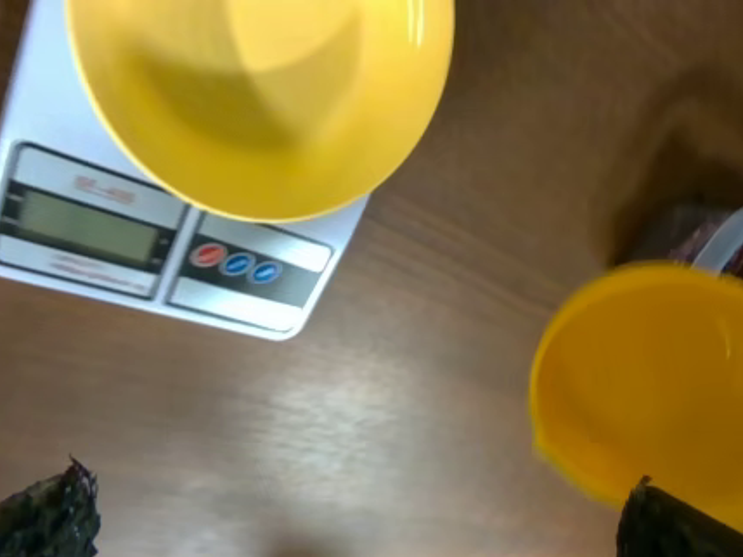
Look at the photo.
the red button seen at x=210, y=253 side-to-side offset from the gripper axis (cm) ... 7.2 left
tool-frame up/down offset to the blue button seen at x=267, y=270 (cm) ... 3.1 down
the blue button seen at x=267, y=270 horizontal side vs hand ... left
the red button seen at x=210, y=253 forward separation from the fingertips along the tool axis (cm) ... 17.6
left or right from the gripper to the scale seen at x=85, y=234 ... left
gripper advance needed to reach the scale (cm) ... 15.7
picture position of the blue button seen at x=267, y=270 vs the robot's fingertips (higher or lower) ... higher
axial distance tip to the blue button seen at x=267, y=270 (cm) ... 18.6
